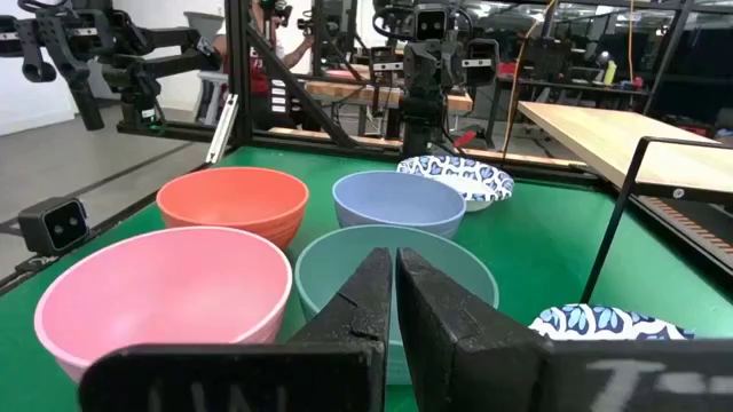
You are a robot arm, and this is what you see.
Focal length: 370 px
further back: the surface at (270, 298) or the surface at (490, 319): The surface at (270, 298)
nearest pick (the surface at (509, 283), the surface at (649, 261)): The surface at (509, 283)
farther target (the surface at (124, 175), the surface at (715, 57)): The surface at (715, 57)
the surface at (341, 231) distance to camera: 33 cm
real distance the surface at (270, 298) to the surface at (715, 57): 535 cm
